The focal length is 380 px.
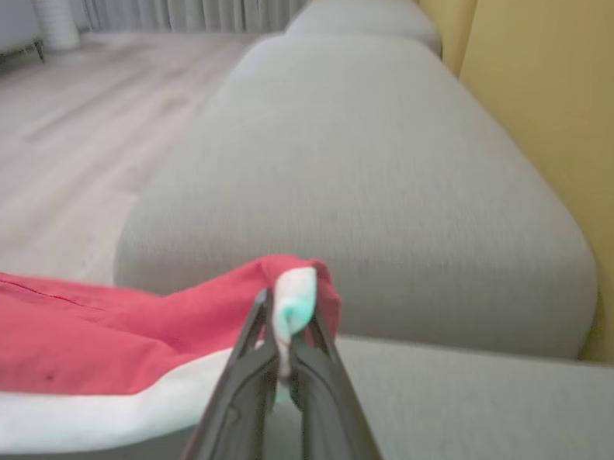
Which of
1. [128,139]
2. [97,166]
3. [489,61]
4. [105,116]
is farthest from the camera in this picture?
[105,116]

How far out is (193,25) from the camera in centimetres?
324.7

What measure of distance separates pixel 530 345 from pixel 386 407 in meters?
0.275

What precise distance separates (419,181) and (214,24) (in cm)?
330.8

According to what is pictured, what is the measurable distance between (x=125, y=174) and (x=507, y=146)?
3.574 ft

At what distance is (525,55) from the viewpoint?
778mm

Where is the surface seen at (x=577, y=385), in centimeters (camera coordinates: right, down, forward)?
(18.1, 10.4, 25.5)

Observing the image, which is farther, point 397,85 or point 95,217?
point 95,217

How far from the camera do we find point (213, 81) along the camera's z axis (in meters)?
2.098

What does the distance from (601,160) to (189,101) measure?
5.602 feet

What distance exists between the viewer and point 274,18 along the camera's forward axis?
316.7cm

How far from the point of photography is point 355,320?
40.4cm

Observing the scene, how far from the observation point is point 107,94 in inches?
74.87

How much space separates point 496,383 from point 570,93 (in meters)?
0.524

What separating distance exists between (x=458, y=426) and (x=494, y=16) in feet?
3.555

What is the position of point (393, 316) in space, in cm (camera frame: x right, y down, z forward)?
(9.1, 9.1, 40.3)

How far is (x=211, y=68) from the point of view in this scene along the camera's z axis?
90.83 inches

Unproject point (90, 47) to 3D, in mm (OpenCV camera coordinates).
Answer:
(-1570, -1324, 2783)

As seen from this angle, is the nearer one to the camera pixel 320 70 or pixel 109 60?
pixel 320 70

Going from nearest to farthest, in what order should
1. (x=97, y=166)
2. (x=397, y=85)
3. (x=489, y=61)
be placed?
(x=397, y=85)
(x=489, y=61)
(x=97, y=166)

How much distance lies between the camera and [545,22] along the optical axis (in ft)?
2.346

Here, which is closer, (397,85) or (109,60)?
(397,85)

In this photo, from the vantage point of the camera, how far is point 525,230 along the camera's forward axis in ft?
1.408
